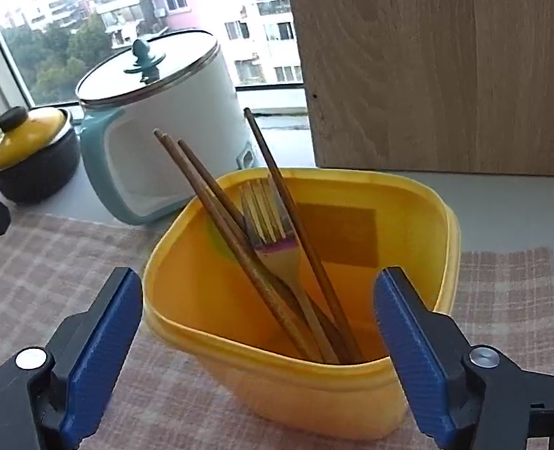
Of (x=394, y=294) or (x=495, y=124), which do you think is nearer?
(x=394, y=294)

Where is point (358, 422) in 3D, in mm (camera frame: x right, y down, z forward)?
(44, 107, 207)

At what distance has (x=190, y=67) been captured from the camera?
0.373 metres

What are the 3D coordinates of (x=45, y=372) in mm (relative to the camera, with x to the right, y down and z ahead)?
(-46, 31, 73)

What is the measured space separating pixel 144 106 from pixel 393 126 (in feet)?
0.790

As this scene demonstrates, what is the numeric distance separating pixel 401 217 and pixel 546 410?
16.3 centimetres

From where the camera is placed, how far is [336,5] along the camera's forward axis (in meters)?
0.344

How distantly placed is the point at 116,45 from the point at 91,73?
0.201m

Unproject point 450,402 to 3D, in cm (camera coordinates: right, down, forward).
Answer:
(3.3, 3.5, 7.3)

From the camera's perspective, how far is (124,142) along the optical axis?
1.235ft

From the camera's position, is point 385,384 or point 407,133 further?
point 407,133

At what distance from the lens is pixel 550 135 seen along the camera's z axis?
34.1cm

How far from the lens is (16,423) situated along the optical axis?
2.29 inches

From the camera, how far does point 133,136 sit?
37.8cm

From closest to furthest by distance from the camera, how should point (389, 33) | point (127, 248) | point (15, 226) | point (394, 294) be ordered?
point (394, 294) < point (389, 33) < point (127, 248) < point (15, 226)

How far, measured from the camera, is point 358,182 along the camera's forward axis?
22.2 centimetres

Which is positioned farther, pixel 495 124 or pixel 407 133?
pixel 407 133

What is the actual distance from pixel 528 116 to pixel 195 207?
0.315m

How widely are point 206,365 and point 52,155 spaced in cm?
44.7

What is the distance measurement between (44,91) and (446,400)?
87.0cm

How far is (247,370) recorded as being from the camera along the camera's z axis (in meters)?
0.162

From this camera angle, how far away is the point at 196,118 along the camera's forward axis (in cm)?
40.0

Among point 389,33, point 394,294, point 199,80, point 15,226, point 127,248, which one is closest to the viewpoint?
point 394,294
